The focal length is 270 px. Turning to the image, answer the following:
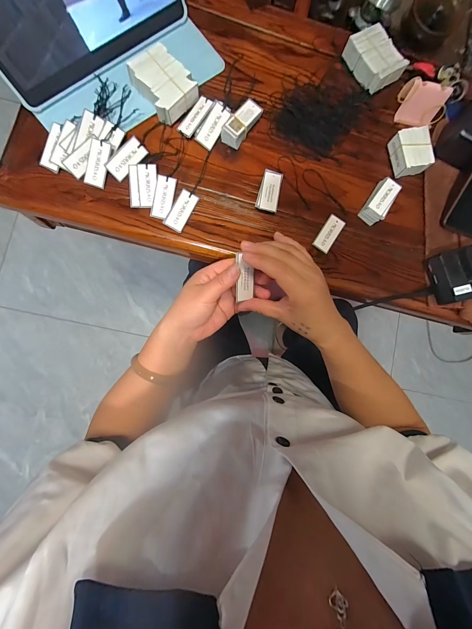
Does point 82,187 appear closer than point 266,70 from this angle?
Yes

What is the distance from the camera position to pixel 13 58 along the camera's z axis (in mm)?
325

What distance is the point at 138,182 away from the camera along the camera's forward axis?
36.4 cm

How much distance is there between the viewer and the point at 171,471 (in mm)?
216

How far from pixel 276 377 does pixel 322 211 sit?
0.26 m

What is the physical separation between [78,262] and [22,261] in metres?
0.21

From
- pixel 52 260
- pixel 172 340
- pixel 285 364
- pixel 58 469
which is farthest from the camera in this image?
pixel 52 260

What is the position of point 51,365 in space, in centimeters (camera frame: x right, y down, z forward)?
(-68.4, 19.0, 99.5)

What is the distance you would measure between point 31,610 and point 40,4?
560 mm

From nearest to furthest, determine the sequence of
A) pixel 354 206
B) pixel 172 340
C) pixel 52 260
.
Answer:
pixel 172 340 → pixel 354 206 → pixel 52 260

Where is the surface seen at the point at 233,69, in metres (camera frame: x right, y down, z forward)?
(-0.004, -0.372, 0.407)

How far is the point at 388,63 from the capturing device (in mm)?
405

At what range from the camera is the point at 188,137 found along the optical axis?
0.38 m

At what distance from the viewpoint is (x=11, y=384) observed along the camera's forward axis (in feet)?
3.25

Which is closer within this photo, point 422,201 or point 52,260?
point 422,201

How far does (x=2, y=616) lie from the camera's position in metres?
0.14

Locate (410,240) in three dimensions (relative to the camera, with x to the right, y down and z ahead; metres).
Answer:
(0.266, -0.113, 0.409)

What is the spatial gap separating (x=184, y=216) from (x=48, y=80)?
0.817ft

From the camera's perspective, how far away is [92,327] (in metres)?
1.01

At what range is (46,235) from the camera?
1.06 metres

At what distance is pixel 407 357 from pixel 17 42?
1370 millimetres

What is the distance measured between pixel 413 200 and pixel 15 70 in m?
0.57

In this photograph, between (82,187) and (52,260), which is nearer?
(82,187)
